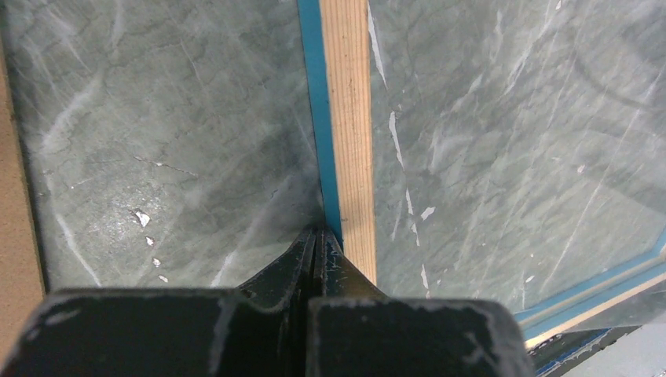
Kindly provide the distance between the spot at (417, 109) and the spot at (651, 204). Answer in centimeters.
That's roughly 26.3 centimeters.
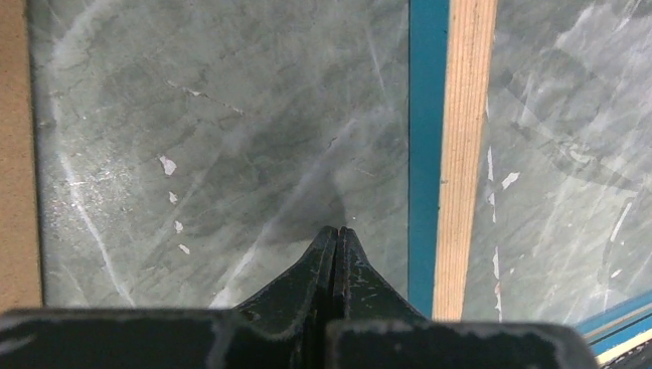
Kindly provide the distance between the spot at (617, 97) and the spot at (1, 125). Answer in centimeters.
That's roughly 20.4 centimeters.
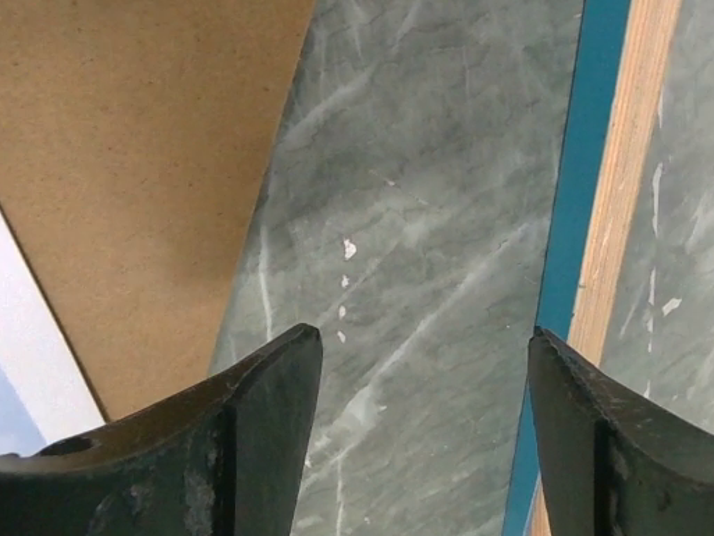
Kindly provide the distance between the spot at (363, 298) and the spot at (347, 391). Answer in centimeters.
That's roughly 3.6 centimeters.
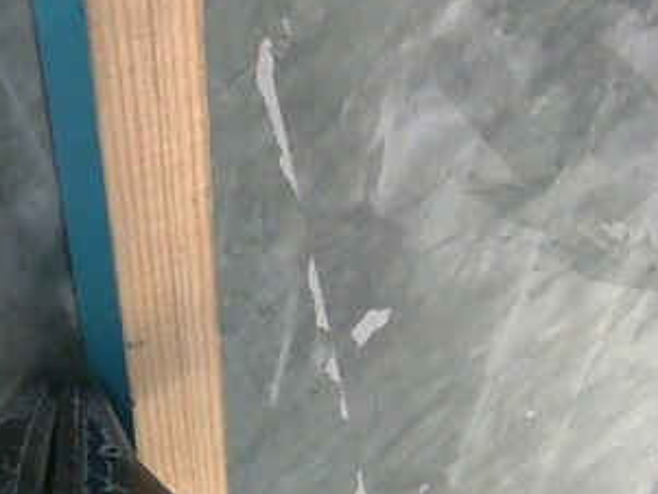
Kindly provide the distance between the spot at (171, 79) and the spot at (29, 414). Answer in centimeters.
That's roughly 4.9 centimeters.
